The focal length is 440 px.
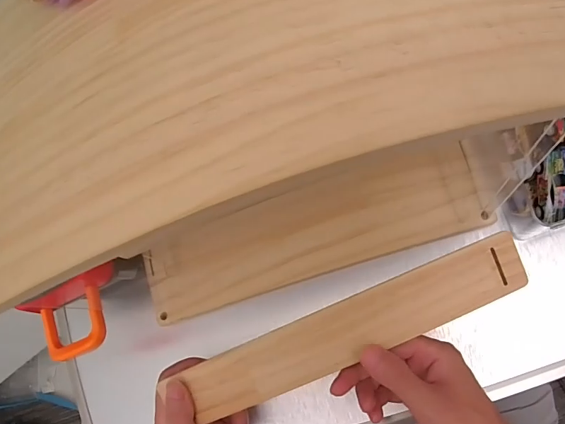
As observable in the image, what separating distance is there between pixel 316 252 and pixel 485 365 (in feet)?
0.583

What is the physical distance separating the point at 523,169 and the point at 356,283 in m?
0.173

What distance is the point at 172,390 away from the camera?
29.9cm

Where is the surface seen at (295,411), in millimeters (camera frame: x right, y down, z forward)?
(8, 173, 351)

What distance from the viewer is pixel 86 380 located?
0.457 metres

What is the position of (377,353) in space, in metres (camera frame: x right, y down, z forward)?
(0.063, 0.094, 0.273)

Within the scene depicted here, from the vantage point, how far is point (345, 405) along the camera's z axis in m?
0.344

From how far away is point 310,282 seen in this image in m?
0.374

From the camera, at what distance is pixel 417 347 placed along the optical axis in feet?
0.951

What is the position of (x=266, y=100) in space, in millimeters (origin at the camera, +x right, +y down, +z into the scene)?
(-6, -39, 149)

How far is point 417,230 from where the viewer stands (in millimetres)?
355

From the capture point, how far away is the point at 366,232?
1.194 feet

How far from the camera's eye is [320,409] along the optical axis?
34.7 centimetres

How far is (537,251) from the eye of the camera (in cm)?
33.2
